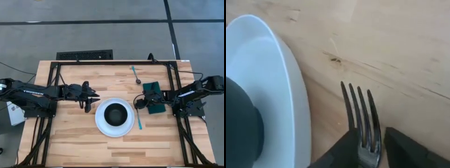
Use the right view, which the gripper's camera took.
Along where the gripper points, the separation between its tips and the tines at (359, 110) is 0.4 inches.
